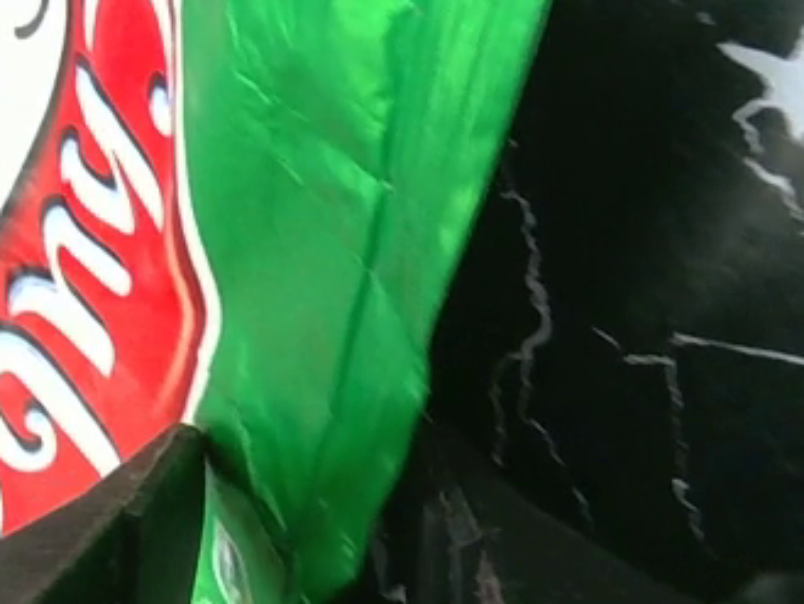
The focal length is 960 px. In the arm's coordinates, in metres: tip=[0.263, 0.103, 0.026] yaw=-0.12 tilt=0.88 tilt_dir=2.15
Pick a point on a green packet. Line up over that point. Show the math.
Green packet: pixel (140, 165)
Spot straight below the gripper: (304, 442)
Offset right in the picture ≈ -0.018 m
Offset up in the picture ≈ 0.042 m
Picture right, in the arm's axes = (cos(yaw), sin(yaw)) = (cos(-0.12), sin(-0.12)) = (0.993, -0.120)
Picture up, in the arm's axes = (-sin(yaw), cos(yaw)) = (0.120, 0.993)
Move = offset right * picture right + offset up * picture up = -0.018 * (0.993, -0.120) + 0.042 * (0.120, 0.993) = (-0.013, 0.044) m
New position = tip + move = (0.263, 0.103) + (-0.013, 0.044) = (0.250, 0.147) m
Length of the move = sqrt((-0.013)^2 + 0.044^2) = 0.046 m
Lined up already (within 0.02 m)? 0.046 >= 0.02, so no
